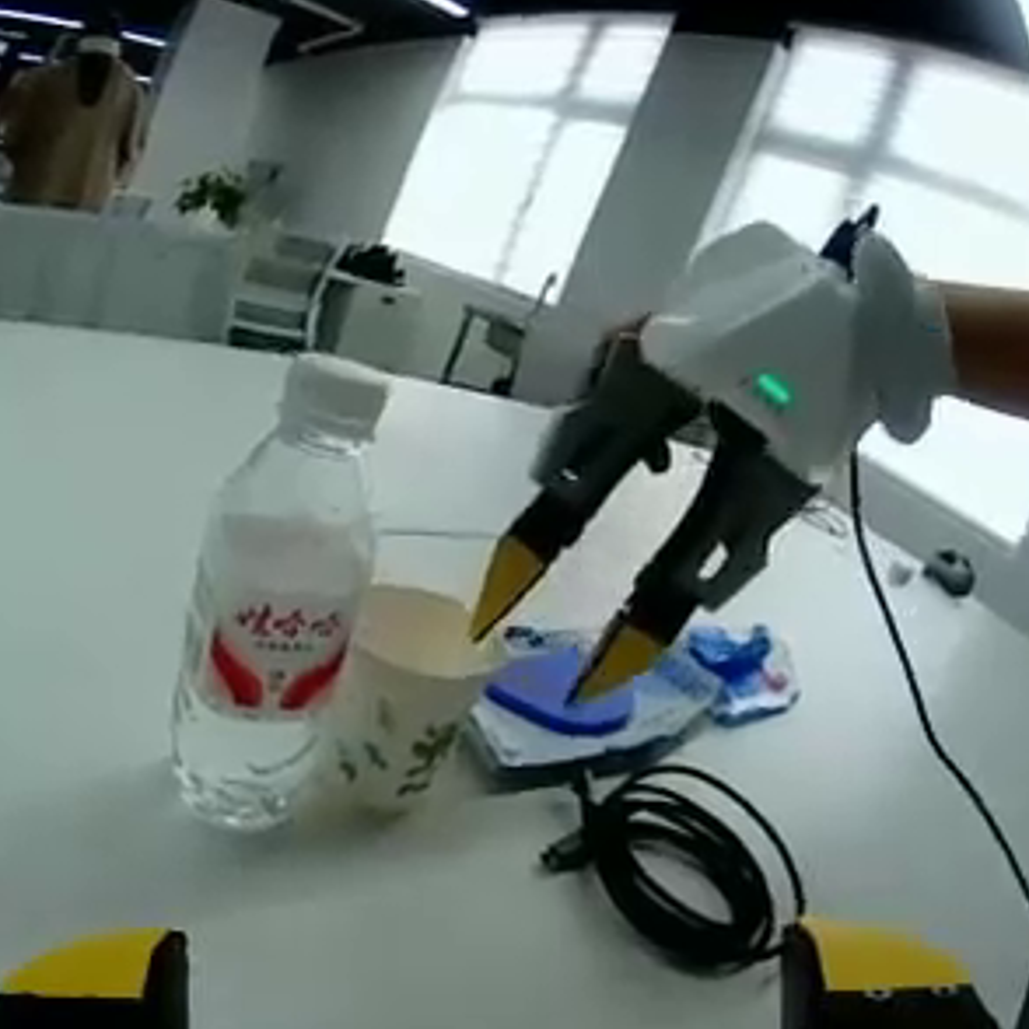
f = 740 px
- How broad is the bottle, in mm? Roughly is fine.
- 54 mm.
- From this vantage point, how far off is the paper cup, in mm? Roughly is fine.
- 268 mm.
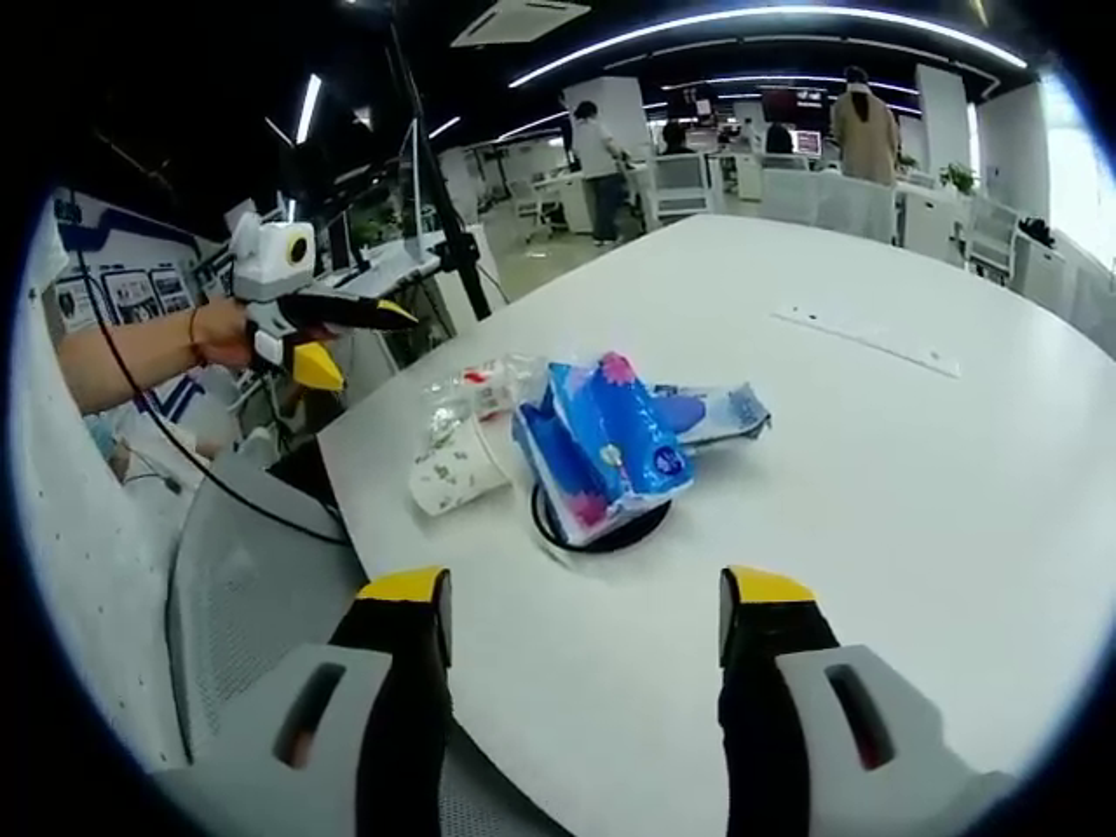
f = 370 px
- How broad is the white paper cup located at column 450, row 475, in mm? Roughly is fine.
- 55 mm.
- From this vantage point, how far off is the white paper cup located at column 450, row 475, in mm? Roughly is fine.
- 289 mm.
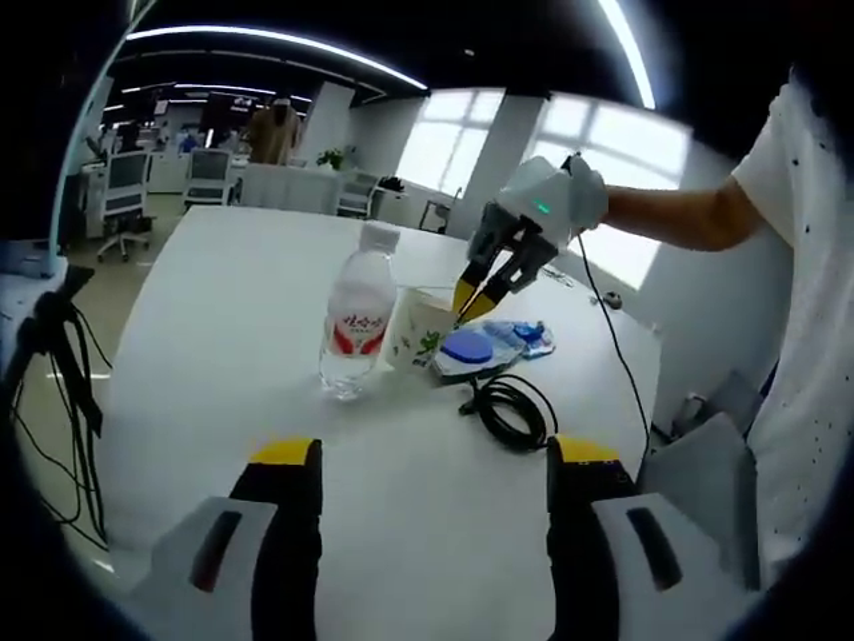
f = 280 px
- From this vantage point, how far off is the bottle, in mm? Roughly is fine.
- 222 mm.
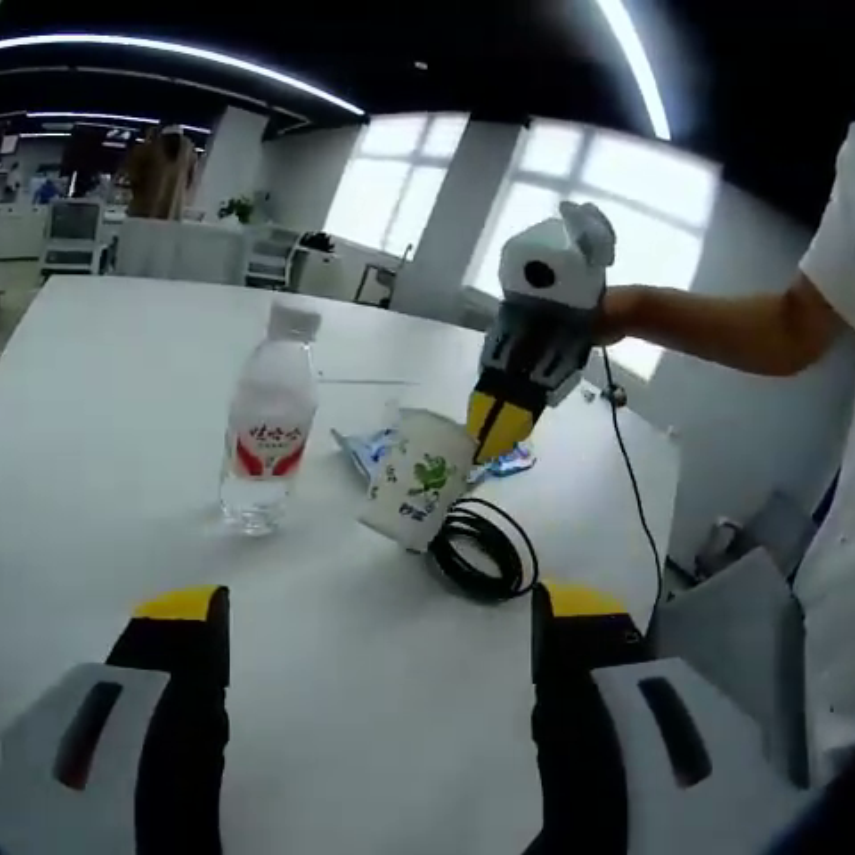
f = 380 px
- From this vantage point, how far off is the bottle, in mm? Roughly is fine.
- 220 mm.
